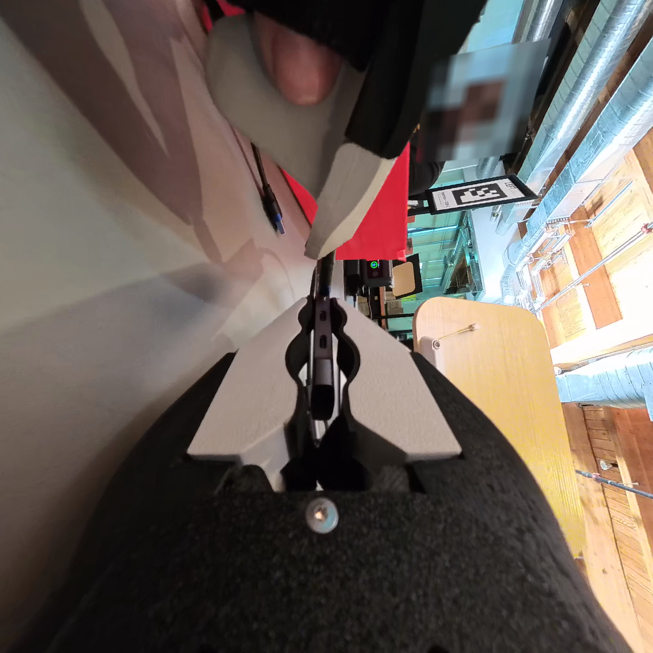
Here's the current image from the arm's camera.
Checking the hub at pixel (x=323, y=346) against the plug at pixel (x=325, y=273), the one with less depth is the hub.
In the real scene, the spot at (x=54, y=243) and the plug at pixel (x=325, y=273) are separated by 9.3 cm, point to point.
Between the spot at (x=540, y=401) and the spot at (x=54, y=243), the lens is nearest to the spot at (x=54, y=243).
